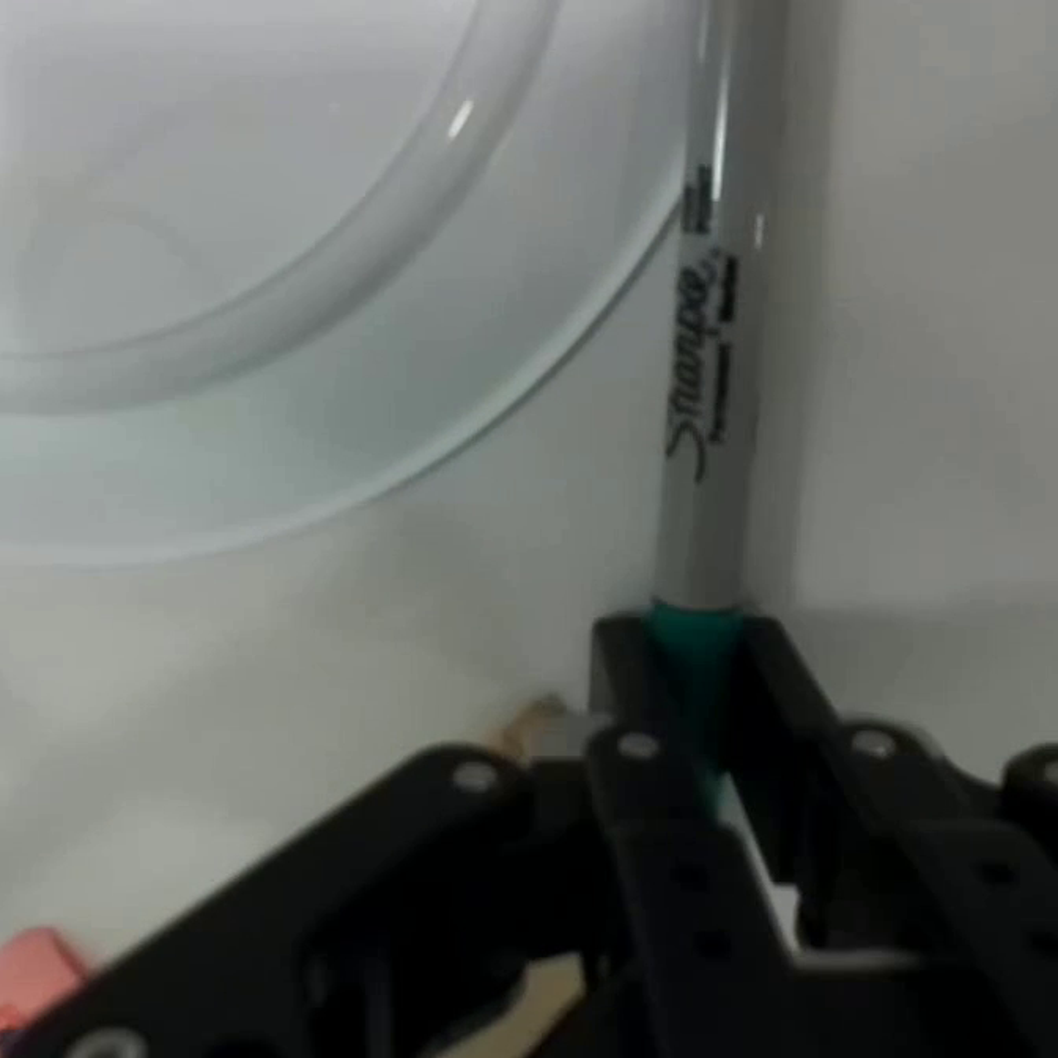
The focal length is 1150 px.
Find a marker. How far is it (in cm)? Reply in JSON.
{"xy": [728, 293], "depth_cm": 14.9}
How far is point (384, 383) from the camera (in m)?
0.160
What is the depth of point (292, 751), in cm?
18.3
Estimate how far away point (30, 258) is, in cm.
15.2
